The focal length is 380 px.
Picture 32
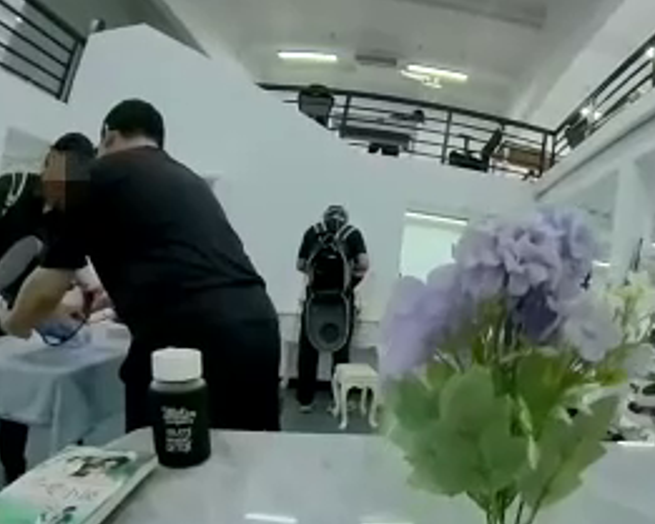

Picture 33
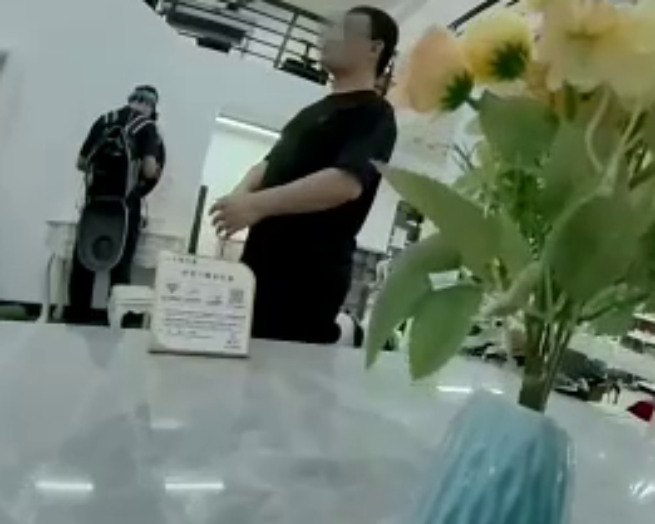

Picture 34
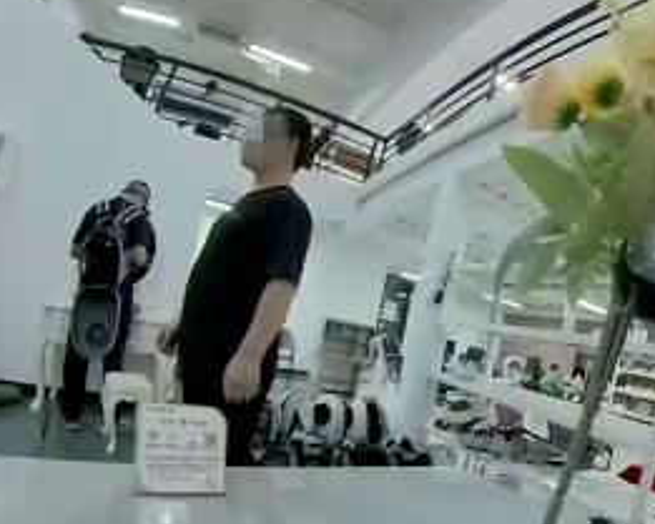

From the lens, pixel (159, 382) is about 282 cm away.
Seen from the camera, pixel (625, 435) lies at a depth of 118 cm.
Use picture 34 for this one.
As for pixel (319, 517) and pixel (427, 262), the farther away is pixel (427, 262).
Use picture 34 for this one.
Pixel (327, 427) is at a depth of 274 cm.
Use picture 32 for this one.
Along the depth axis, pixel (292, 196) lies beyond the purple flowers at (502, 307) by 369 cm.
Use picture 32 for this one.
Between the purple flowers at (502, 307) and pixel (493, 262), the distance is 2 cm.
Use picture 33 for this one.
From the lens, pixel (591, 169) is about 10 cm away.
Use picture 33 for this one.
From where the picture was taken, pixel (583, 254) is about 10 cm away.
